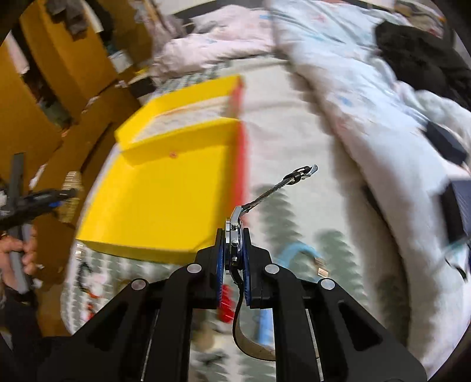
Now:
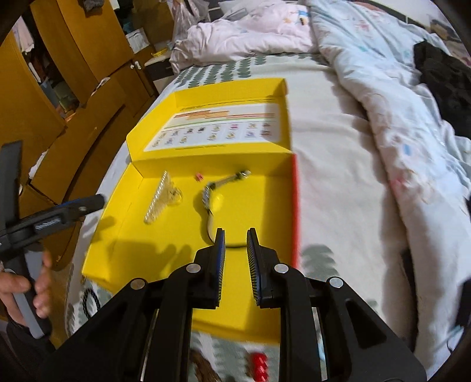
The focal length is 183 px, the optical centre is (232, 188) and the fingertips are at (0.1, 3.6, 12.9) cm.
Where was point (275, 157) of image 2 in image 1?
[227, 127]
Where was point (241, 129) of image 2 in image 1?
[204, 114]
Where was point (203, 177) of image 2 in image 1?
[176, 155]
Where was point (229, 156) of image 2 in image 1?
[192, 132]
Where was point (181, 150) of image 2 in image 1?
[158, 136]
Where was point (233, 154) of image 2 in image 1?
[196, 130]
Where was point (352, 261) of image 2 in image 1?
[304, 195]
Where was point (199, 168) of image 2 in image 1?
[172, 147]
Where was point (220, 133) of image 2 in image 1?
[188, 120]
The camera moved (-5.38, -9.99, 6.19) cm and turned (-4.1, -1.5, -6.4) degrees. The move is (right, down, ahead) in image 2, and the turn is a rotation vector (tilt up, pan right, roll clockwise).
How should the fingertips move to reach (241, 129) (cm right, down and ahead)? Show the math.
In image 1: (204, 114)
Lens distortion: too large to triangulate
Estimated depth ≈ 33.8 cm
Right of the camera ≈ 1.8 cm
Down from the camera ≈ -11.4 cm
Offset = (right, down, depth) - fingertips = (1.8, -11.4, 33.8) - (0.1, 3.6, 12.9) = (1.7, -15.0, 20.9) cm
Would closing now pinch that exact spot? no
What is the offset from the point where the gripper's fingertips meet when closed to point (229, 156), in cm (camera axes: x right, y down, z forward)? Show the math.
In image 1: (192, 132)
Lens distortion: too large to triangulate
Estimated depth ≈ 29.7 cm
Right of the camera ≈ -0.6 cm
Down from the camera ≈ -5.3 cm
Offset = (right, down, depth) - fingertips = (-0.6, -5.3, 29.7) - (0.1, 3.6, 12.9) = (-0.7, -8.9, 16.8) cm
Would closing now pinch that exact spot? no
